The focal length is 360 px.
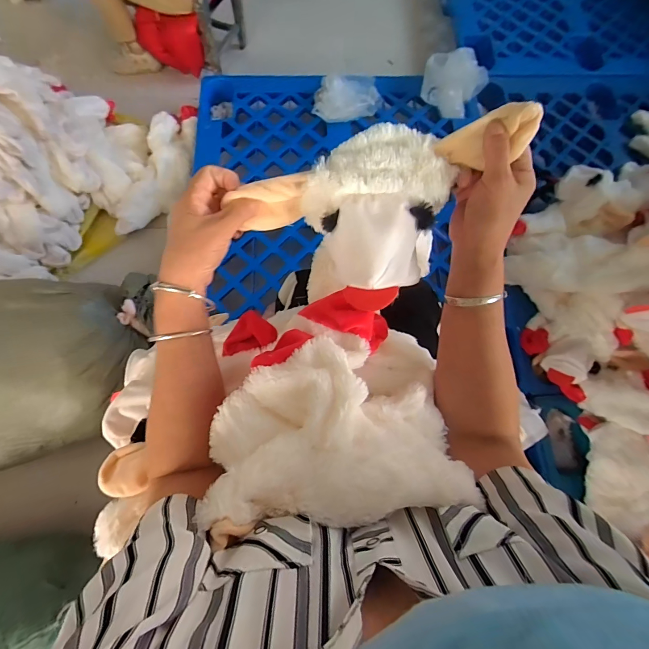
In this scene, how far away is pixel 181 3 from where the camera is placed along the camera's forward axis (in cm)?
124.6

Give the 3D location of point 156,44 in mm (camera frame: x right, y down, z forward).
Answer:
(-667, -1112, 1422)

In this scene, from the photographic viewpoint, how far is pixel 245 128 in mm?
1306

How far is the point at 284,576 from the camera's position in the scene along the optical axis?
0.251 meters

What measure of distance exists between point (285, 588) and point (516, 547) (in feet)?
0.541

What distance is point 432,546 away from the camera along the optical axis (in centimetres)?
27.6

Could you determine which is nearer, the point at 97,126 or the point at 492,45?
the point at 97,126

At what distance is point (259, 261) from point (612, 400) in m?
1.003

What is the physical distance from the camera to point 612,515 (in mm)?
877

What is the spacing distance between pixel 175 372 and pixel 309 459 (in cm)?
16.7

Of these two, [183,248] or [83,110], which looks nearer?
[183,248]

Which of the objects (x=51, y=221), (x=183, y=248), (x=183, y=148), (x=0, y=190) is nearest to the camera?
(x=183, y=248)

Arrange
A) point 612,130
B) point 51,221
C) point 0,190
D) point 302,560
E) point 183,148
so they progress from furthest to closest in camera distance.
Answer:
point 612,130 > point 183,148 > point 51,221 > point 0,190 > point 302,560

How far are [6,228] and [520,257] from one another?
1.561 meters

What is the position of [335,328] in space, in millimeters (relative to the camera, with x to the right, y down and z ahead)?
(13, 4, 412)

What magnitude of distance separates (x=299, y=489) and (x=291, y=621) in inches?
3.67

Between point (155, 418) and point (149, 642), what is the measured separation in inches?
7.97

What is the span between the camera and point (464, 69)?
1301 millimetres

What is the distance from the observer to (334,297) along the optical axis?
41.4 centimetres

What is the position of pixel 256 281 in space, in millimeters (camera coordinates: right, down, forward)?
(-208, -130, 1094)

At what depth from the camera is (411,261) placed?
0.391 metres

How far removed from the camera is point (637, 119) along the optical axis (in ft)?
5.769

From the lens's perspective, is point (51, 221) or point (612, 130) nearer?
point (51, 221)
